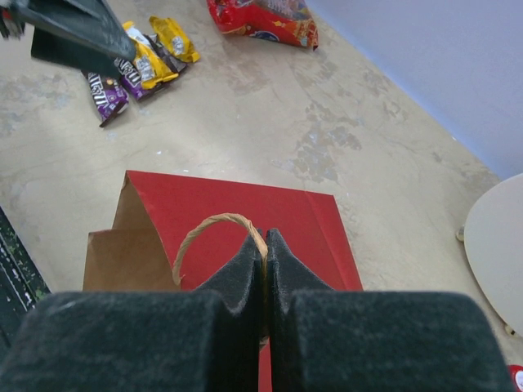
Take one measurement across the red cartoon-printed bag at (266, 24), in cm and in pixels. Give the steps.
True size ≈ 19.2 cm
Edges: (216, 24), (315, 24)
Size in pixels = 315 − 216 = 99 px
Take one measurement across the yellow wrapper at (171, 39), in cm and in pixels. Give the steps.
True size ≈ 4.4 cm
Edges: (164, 45), (183, 31)
Size in pixels = √((183 − 164)² + (45 − 31)²) = 24 px
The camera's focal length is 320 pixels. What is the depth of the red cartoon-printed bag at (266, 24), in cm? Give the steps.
Distance from the camera = focal length × true size ÷ size in pixels = 320 × 19.2 ÷ 99 = 62.1 cm
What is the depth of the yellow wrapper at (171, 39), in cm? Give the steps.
Distance from the camera = focal length × true size ÷ size in pixels = 320 × 4.4 ÷ 24 = 58.7 cm
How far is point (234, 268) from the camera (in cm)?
9.5
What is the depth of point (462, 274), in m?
0.50
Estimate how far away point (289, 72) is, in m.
0.63
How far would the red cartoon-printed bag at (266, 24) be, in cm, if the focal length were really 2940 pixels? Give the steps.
Distance from the camera = focal length × true size ÷ size in pixels = 2940 × 19.2 ÷ 99 = 570.2 cm
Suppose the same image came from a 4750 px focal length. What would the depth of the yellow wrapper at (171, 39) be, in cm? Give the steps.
Distance from the camera = focal length × true size ÷ size in pixels = 4750 × 4.4 ÷ 24 = 870.8 cm
